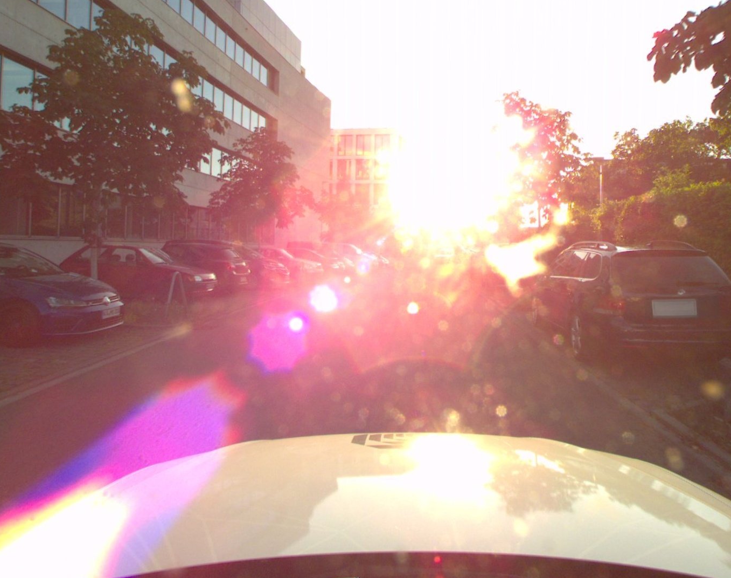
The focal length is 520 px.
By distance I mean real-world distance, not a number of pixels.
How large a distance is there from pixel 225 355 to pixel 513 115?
891 cm

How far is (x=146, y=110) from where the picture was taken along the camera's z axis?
10.3 metres

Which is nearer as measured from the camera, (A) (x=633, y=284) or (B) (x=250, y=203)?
(A) (x=633, y=284)

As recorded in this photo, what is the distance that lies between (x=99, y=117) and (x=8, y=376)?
5.01m

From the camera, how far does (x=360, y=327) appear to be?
9610 millimetres

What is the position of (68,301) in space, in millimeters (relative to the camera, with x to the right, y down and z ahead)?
(-4327, 161, 7908)

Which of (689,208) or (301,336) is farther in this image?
(689,208)

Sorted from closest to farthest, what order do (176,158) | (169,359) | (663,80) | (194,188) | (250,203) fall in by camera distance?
(663,80), (169,359), (176,158), (250,203), (194,188)

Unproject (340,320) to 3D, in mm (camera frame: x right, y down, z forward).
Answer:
(-479, 596, 10605)

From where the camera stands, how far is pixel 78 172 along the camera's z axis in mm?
10418

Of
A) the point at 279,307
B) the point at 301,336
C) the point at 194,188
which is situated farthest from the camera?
the point at 194,188

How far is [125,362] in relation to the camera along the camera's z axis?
7197 millimetres

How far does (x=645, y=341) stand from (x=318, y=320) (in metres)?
6.51

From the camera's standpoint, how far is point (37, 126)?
9845mm

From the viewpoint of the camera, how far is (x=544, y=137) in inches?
469

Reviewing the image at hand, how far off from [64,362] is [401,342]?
4.57 metres

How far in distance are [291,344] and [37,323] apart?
352 cm

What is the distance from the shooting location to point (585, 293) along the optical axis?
6.18 m

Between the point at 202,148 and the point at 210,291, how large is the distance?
362 cm

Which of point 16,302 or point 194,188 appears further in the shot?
point 194,188

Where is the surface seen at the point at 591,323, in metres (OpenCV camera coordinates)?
(2.67, 0.39, 6.11)

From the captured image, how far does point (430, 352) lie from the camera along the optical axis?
7.34m

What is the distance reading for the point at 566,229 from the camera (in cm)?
2346
